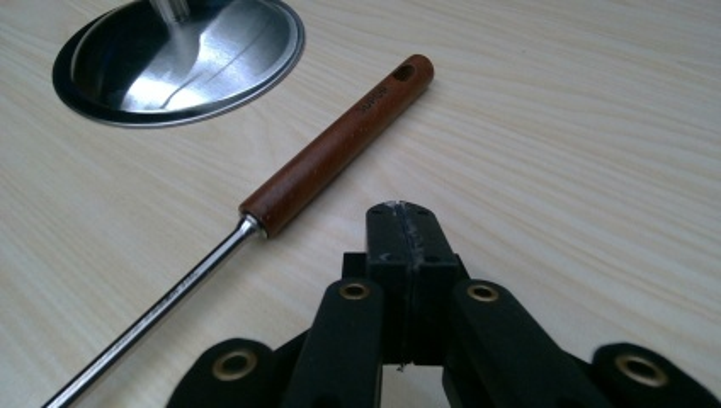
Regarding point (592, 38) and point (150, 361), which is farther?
point (592, 38)

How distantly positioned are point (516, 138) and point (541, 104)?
1.26 inches

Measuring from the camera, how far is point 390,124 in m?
0.19

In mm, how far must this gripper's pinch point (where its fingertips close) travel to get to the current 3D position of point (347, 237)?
45

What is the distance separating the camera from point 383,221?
0.295 feet

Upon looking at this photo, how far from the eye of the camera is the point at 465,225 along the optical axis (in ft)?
0.51

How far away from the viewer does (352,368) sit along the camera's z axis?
0.05 metres

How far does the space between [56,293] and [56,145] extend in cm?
8.7

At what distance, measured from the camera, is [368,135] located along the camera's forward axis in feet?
0.57

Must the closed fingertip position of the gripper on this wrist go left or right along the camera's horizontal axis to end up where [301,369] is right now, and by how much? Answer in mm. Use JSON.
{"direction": "left", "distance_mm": 17}

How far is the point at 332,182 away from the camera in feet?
0.56

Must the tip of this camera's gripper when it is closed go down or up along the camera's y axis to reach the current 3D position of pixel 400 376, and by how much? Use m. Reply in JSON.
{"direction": "down", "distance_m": 0.047}

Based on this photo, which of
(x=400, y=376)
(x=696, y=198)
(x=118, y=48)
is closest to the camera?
(x=400, y=376)

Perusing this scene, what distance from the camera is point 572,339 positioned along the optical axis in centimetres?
12.9

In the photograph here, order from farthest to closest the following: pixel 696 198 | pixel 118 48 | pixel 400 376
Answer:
pixel 118 48 > pixel 696 198 > pixel 400 376

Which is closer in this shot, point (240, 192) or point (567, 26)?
point (240, 192)

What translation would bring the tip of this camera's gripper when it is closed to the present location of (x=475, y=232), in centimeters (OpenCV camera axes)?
(4.0, 0.5, 4.3)

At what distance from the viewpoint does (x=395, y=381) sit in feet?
0.38

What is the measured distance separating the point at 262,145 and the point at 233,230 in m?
0.05

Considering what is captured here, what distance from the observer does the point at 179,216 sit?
0.528ft

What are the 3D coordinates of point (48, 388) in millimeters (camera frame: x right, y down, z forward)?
(-104, 62, 123)

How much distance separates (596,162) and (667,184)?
30mm

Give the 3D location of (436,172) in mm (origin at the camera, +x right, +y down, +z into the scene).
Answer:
(36, -15, 173)

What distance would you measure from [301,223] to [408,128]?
0.08 meters

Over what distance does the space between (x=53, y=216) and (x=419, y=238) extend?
0.17 meters

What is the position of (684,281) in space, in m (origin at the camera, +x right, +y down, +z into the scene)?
(0.124, 0.030, 0.140)
